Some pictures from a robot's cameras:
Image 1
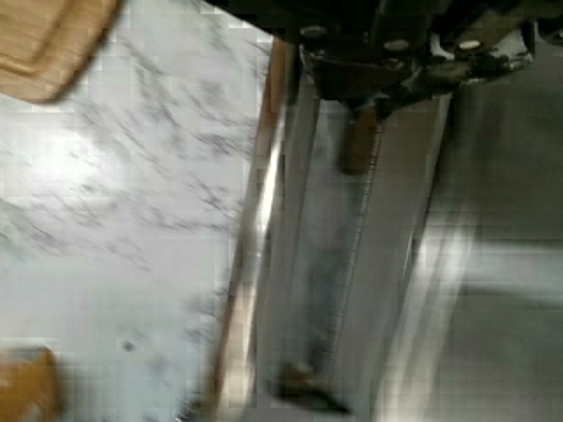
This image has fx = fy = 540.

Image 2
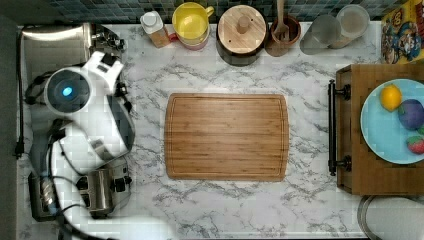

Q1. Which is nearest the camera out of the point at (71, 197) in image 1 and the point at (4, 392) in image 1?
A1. the point at (4, 392) in image 1

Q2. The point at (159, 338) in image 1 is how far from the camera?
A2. 15.2 inches

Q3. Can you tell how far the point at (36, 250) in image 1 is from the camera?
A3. 14.5 inches

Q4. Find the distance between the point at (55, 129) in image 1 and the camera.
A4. 14.3 inches

